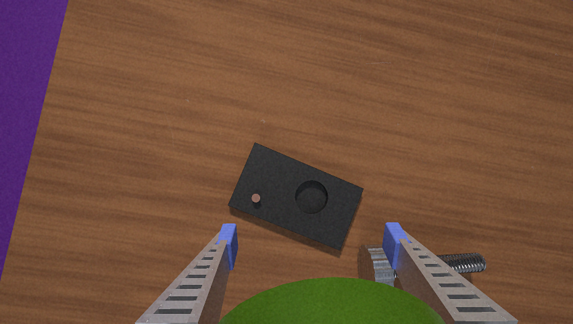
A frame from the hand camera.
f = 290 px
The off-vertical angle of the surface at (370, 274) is 0 degrees.
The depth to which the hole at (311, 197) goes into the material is 0.7 centimetres.
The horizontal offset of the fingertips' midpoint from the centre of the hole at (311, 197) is 2.4 centimetres.
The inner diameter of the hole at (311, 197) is 2.8 centimetres.
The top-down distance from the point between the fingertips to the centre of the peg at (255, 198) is 3.3 centimetres.
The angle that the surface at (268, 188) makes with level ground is 0 degrees.
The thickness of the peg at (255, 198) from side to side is 0.7 centimetres.
